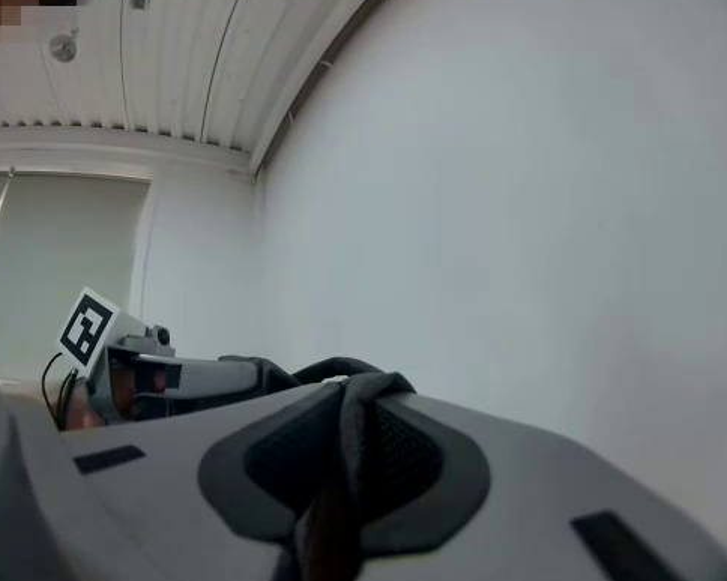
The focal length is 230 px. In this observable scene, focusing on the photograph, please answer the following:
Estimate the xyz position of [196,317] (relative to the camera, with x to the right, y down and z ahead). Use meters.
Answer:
(-1.315, 0.241, 1.535)

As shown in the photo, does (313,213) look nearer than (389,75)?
No

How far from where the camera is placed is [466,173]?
1.588 ft

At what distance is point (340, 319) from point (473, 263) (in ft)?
1.818

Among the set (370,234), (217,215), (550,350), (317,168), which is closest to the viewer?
(550,350)

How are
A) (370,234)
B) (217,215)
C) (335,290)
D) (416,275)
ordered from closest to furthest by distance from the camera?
(416,275) → (370,234) → (335,290) → (217,215)

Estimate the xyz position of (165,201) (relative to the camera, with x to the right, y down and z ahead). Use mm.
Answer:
(-1659, -715, 1422)

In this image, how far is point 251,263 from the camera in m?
1.860

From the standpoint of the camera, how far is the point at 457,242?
0.516m

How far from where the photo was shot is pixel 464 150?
0.479 m

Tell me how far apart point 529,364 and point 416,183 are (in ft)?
1.727

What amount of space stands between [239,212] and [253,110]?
35.49 inches

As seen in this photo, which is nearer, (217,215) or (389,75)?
(389,75)

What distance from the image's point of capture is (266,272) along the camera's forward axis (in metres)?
1.623

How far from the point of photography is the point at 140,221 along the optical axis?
129.6cm

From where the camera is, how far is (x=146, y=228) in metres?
1.326

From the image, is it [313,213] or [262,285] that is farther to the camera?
[262,285]

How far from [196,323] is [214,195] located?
113.4cm

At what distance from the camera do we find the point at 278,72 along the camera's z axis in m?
1.081

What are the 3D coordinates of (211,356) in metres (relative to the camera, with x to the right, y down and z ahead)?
(-1.202, 0.554, 1.574)

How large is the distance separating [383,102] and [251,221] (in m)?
1.643

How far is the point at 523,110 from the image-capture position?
0.354m

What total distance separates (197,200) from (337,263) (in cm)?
164.1
